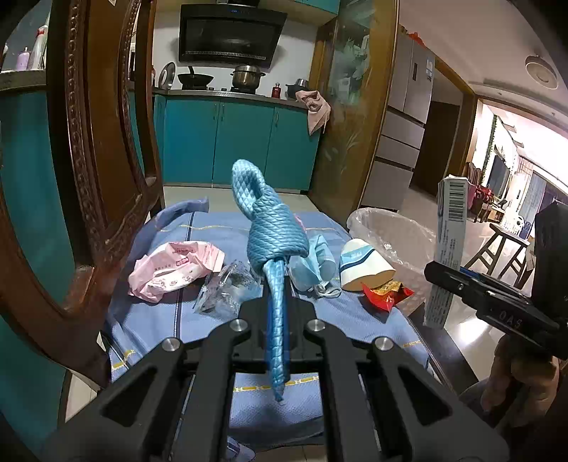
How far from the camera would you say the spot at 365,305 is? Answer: 29.3 centimeters.
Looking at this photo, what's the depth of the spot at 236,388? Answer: 17.4 centimeters.
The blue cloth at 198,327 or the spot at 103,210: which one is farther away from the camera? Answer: The blue cloth at 198,327.
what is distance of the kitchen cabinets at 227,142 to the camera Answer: 158.4 centimeters.
